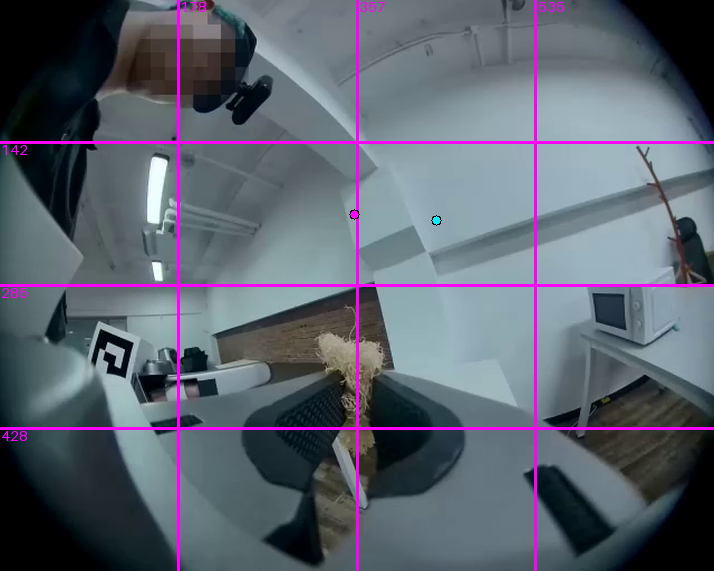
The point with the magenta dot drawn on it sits 3.5 ft from the camera.
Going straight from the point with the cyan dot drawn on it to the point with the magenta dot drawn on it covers 1.7 ft.
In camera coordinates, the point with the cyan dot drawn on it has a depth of 3.1 ft.
